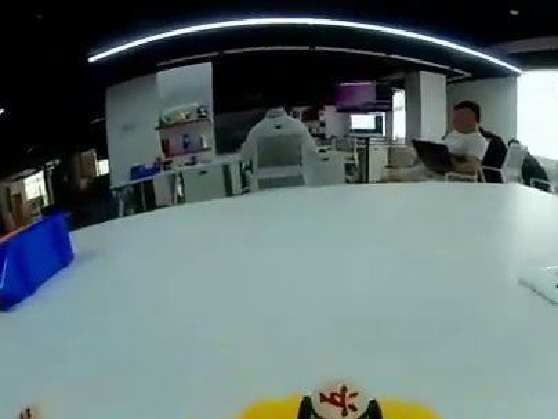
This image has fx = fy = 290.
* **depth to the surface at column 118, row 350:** 17.6 cm.
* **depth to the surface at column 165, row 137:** 338.9 cm.
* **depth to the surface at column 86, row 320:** 22.1 cm.
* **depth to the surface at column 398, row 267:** 26.1 cm.
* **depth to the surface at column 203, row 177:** 278.4 cm.
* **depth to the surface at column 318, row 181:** 274.8 cm.
